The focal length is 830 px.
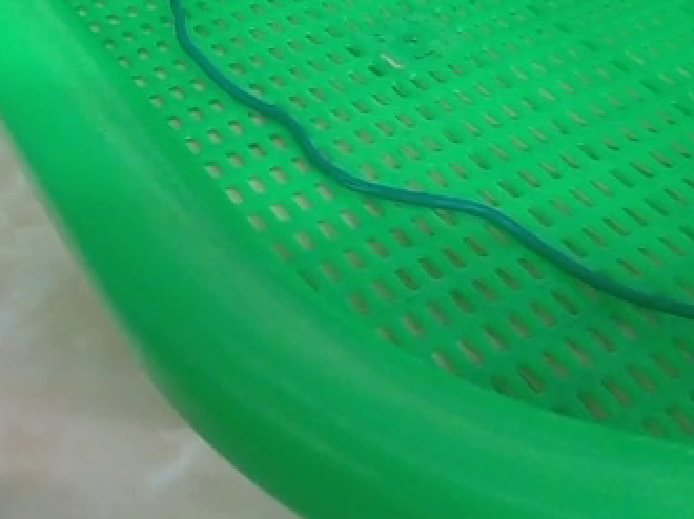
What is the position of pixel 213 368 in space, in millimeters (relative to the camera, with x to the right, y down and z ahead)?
(-11, 9, 67)

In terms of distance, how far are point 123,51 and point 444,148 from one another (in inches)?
4.08

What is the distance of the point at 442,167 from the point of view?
224 mm

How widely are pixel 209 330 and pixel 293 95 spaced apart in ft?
0.60

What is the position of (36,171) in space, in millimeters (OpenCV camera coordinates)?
(-33, -9, 85)

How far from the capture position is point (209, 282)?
7.1 centimetres

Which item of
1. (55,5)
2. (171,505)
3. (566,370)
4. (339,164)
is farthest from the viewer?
(339,164)

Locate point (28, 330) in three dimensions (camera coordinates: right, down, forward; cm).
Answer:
(-7.5, 1.7, 18.8)

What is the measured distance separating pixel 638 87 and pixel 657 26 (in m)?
0.03

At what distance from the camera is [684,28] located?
0.892ft

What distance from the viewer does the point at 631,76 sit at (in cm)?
25.5

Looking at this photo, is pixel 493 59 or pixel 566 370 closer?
pixel 566 370

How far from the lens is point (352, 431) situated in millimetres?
63

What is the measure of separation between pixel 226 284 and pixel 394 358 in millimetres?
15

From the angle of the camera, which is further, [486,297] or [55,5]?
[486,297]

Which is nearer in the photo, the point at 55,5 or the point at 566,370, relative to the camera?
the point at 55,5

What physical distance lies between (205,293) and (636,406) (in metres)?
0.13

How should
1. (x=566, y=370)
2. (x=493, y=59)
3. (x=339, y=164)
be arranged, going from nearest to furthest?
1. (x=566, y=370)
2. (x=339, y=164)
3. (x=493, y=59)

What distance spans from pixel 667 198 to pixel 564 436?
17.0 centimetres

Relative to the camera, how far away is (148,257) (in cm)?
7.3

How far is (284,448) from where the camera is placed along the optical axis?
0.208ft

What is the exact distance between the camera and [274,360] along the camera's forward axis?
6.6cm

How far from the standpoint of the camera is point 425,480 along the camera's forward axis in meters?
0.06
